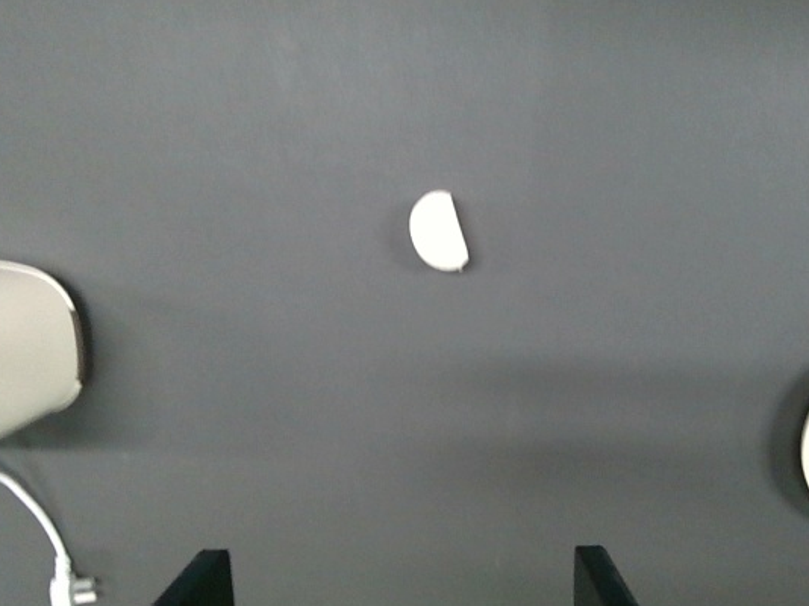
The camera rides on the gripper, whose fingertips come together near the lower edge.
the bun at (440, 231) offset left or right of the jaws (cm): 0.8 right
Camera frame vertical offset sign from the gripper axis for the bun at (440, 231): up
